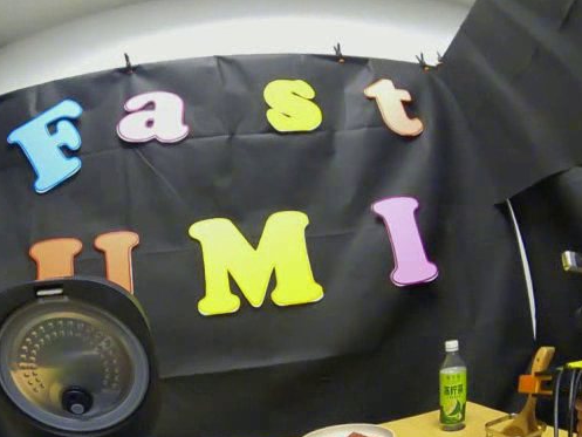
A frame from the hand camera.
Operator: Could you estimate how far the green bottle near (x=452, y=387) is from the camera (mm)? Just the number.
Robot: 660
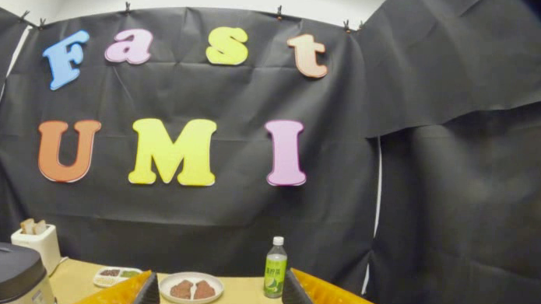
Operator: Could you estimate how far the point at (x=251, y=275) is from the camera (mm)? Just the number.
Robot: 943
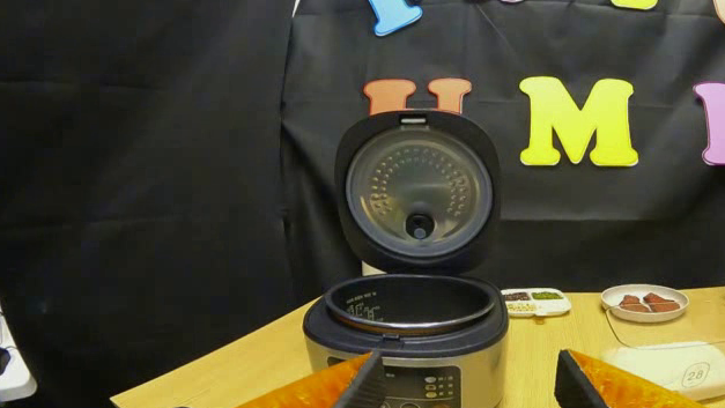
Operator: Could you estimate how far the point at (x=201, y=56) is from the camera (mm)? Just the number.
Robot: 891
